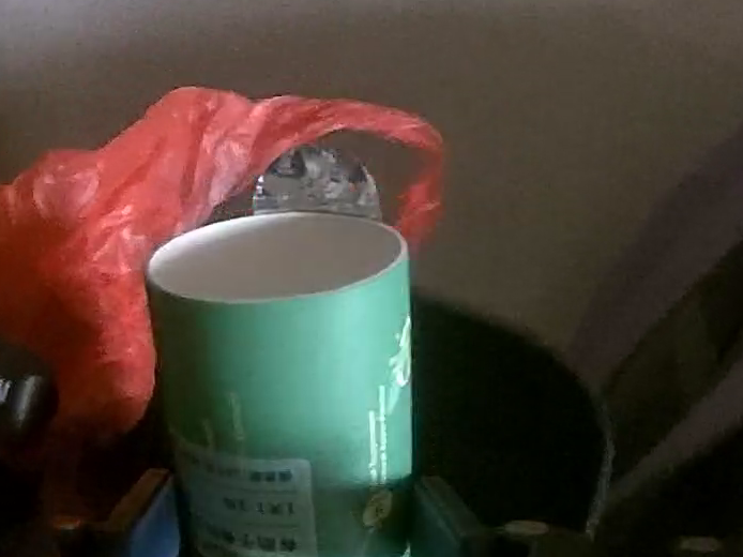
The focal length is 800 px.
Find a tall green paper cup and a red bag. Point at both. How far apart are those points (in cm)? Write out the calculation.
Tall green paper cup: pixel (296, 452), depth ≈ 11.8 cm
Red bag: pixel (92, 260), depth ≈ 21.4 cm
Gap across the image ≈ 6.5 cm
Depth gap = 21.4 - 11.8 = 9.6 cm
Total distance = √(gap across the image² + depth gap²) = √(6.5² + 9.6²) = 11.6 cm
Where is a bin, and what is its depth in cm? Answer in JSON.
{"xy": [510, 420], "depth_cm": 28.6}
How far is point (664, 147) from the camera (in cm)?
46.8
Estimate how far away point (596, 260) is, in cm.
52.3
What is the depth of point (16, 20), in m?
0.59
